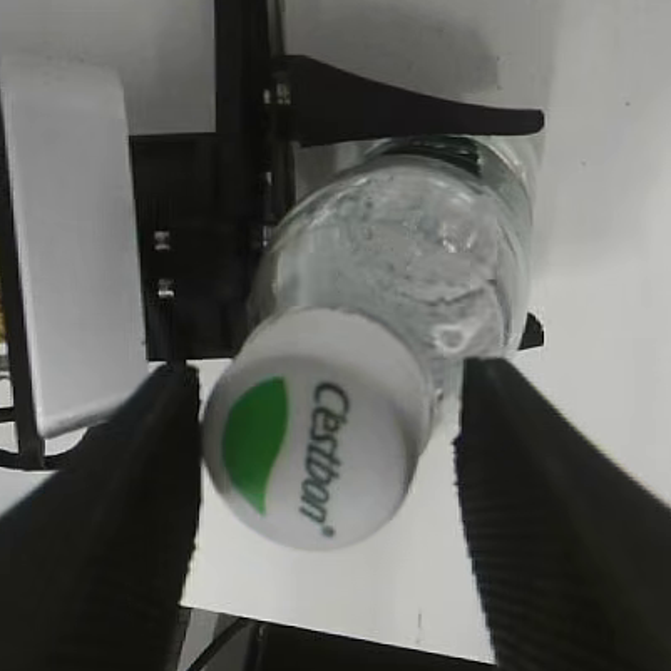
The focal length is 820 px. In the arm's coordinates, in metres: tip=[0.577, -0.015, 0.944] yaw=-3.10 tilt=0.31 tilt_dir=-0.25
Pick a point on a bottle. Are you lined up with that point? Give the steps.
Bottle: pixel (394, 278)
Where the gripper would land: (332, 421)
Offset right in the picture ~ 0.001 m
Offset up in the picture ~ 0.010 m
Picture right, in the arm's axes = (cos(yaw), sin(yaw)) = (cos(-3.10), sin(-3.10)) = (-0.999, -0.042)
Picture up, in the arm's axes = (-sin(yaw), cos(yaw)) = (0.042, -0.999)
Move = offset right * picture right + offset up * picture up = 0.001 * (-0.999, -0.042) + 0.010 * (0.042, -0.999) = (-0.001, -0.010) m
Target = tip + move = (0.577, -0.015) + (-0.001, -0.010) = (0.576, -0.025) m
Length of the move = sqrt((-0.001)**2 + (-0.010)**2) = 0.010 m
Lined up (within 0.02 m)? 0.010 < 0.02, so yes
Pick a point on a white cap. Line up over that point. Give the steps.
White cap: pixel (315, 429)
Where the gripper would land: (332, 421)
Offset right in the picture ~ 0.001 m
Offset up in the picture ~ 0.006 m
Picture right, in the arm's axes = (cos(yaw), sin(yaw)) = (cos(-3.10), sin(-3.10)) = (-0.999, -0.042)
Picture up, in the arm's axes = (-sin(yaw), cos(yaw)) = (0.042, -0.999)
Move = offset right * picture right + offset up * picture up = 0.001 * (-0.999, -0.042) + 0.006 * (0.042, -0.999) = (-0.001, -0.006) m
Target = tip + move = (0.577, -0.015) + (-0.001, -0.006) = (0.576, -0.021) m
Length of the move = sqrt((-0.001)**2 + (-0.006)**2) = 0.006 m
Already lined up (within 0.02 m)? 0.006 < 0.02, so yes
